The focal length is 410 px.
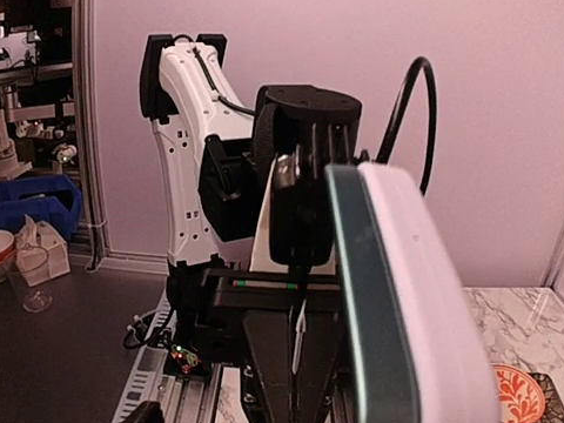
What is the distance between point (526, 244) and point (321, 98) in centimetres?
80.0

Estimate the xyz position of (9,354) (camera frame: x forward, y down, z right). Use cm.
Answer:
(50.8, 22.1, -42.6)

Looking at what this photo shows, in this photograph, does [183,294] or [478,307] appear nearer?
[183,294]

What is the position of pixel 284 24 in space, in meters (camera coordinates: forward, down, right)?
(0.631, -0.314, 0.004)

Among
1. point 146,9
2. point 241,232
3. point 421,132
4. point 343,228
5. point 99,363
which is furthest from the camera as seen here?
point 421,132

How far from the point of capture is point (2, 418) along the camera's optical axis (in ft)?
1.317

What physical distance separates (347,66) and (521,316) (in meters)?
0.584

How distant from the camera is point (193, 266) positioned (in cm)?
52.1

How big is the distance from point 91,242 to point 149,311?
0.226 metres

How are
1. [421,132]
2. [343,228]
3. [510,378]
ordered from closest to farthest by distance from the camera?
1. [343,228]
2. [510,378]
3. [421,132]

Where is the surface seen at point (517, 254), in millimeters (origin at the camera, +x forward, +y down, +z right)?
(813, 96, 536)

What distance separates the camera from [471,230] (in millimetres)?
789

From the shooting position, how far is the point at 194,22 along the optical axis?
627 millimetres

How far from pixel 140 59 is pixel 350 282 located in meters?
0.697

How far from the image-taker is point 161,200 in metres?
0.758

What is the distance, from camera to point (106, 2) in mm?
605

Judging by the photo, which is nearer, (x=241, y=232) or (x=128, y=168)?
(x=241, y=232)

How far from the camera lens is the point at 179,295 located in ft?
1.737

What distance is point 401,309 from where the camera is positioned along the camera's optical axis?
0.063 meters

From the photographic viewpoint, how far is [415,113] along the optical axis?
692 mm

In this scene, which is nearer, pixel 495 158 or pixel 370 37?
pixel 370 37

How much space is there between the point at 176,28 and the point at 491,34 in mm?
564

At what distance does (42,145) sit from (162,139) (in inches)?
32.28
